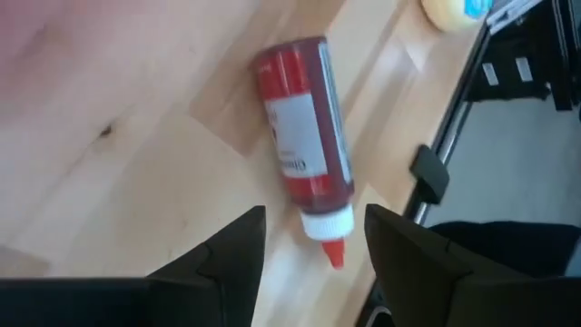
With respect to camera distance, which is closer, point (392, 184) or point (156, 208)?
point (156, 208)

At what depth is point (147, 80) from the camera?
0.116 metres

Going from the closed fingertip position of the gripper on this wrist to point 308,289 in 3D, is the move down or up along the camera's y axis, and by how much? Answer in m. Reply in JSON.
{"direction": "down", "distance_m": 0.056}

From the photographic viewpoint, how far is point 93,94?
10.6cm

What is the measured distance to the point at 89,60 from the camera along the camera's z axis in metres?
0.104

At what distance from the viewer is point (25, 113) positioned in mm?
96

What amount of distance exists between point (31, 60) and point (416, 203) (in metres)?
0.251

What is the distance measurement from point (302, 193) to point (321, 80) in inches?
2.11

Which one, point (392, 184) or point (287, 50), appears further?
point (392, 184)

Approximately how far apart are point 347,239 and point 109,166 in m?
0.146

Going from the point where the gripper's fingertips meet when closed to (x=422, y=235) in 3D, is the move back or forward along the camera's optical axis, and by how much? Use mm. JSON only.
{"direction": "back", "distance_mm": 32}

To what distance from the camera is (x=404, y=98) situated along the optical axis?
221 millimetres

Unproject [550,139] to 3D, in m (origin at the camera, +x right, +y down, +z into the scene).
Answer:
(2.875, -0.304, 3.240)

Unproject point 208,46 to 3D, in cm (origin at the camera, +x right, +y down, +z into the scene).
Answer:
(-3.7, -5.3, 12.9)

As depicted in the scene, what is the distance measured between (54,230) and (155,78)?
67mm

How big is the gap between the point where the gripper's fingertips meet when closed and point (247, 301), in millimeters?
42

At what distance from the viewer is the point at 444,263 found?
2.48 inches

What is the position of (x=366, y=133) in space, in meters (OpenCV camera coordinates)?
(0.050, -0.022, 0.199)

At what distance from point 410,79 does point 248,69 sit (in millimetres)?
140

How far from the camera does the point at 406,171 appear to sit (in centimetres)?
23.2

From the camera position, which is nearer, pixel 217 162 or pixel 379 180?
pixel 217 162

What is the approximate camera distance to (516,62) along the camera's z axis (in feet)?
1.418

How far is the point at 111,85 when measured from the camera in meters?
0.109

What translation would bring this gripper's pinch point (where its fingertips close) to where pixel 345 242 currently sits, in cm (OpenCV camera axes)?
(2.5, 3.2, 8.8)

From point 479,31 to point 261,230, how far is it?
31.4cm

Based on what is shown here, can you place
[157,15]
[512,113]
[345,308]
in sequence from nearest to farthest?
1. [157,15]
2. [345,308]
3. [512,113]

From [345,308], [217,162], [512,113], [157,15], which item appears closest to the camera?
[157,15]
